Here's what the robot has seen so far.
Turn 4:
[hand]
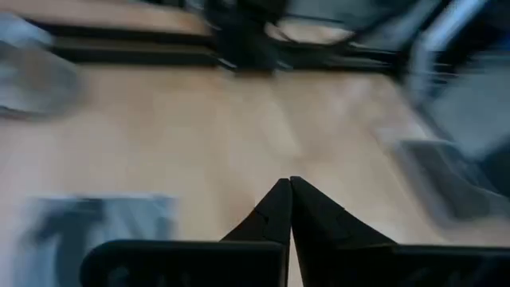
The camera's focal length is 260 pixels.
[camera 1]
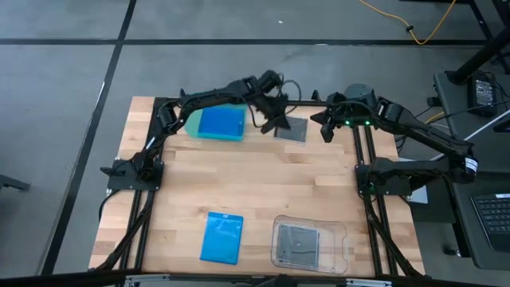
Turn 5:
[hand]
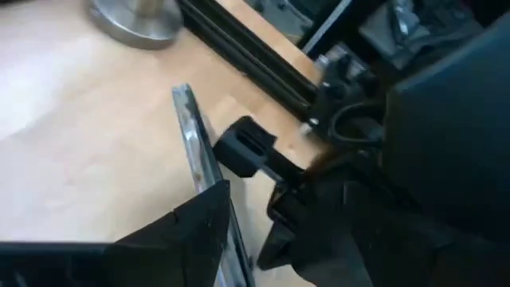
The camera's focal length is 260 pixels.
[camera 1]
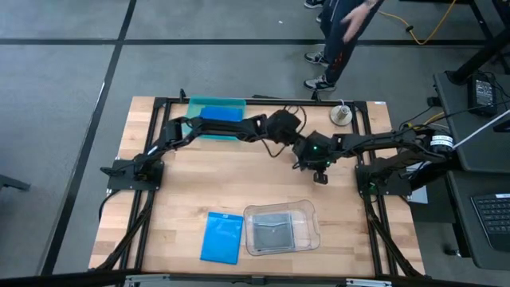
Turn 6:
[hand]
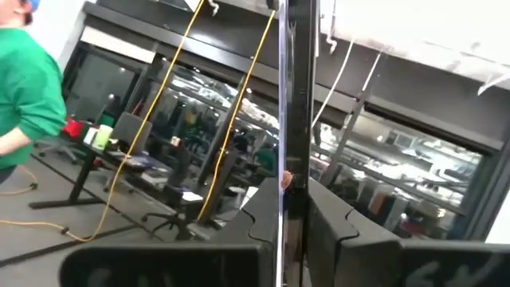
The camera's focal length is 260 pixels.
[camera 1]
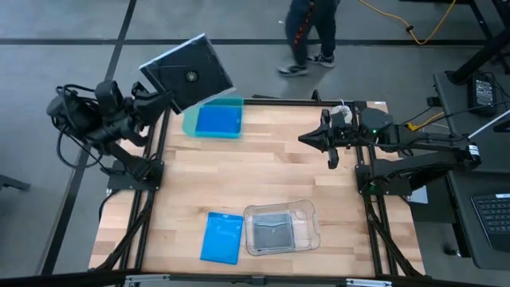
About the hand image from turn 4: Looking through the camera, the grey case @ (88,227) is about 0.24 m away.
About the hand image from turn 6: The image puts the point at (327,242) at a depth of 0.07 m.
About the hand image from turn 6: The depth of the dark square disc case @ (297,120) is 0.08 m.
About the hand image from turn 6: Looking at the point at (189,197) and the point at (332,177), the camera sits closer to the point at (189,197).
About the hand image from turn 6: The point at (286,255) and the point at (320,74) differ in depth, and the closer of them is the point at (286,255).
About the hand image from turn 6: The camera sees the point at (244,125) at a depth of 3.61 m.
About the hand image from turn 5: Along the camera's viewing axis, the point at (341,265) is 0.11 m out.
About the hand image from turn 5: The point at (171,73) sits 0.25 m from the camera.
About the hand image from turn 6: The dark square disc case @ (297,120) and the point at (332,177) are 3.57 m apart.
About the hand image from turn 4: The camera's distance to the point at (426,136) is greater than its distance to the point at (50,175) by 0.25 m.
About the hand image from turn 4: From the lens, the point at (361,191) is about 0.37 m away.
